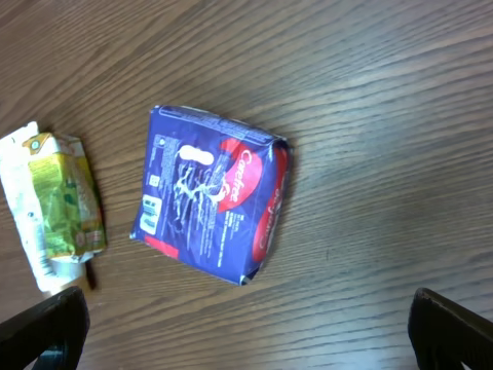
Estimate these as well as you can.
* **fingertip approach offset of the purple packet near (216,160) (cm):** 17.4
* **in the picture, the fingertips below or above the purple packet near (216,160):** below
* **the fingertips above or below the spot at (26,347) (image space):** above
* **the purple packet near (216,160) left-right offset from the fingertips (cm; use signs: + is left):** 2.5
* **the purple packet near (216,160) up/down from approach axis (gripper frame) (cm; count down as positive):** 2.2
